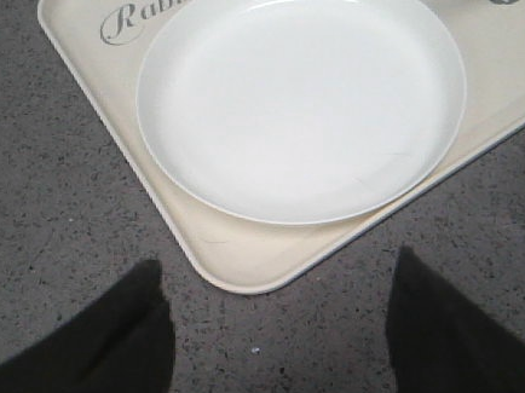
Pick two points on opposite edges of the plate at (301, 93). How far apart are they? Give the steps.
True size: about 18.3 cm
Opposite edges: (137, 95), (465, 95)
Size in the image = 465 - 137 = 328 px
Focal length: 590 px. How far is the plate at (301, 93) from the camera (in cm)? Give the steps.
Depth = focal length * true size / size in the image = 590 * 18.3 / 328 = 32.9 cm
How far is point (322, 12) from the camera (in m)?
0.382
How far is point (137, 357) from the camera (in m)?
0.094
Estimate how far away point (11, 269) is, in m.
0.307
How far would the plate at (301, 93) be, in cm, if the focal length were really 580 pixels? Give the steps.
Depth = focal length * true size / size in the image = 580 * 18.3 / 328 = 32.4 cm
